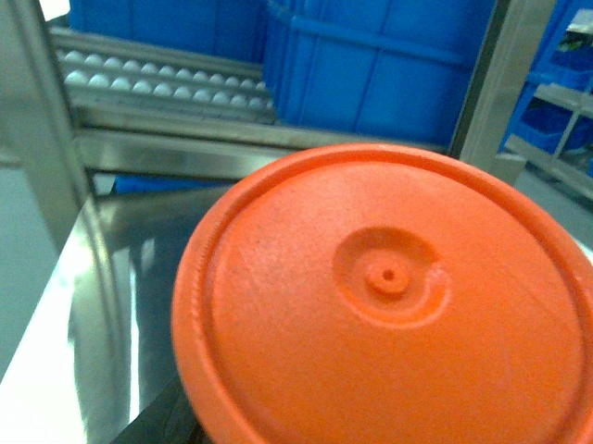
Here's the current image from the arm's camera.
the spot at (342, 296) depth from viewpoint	74 mm
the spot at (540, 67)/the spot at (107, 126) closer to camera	The spot at (107, 126)
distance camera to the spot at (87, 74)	700 mm
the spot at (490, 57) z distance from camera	534 mm
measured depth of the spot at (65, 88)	450 mm
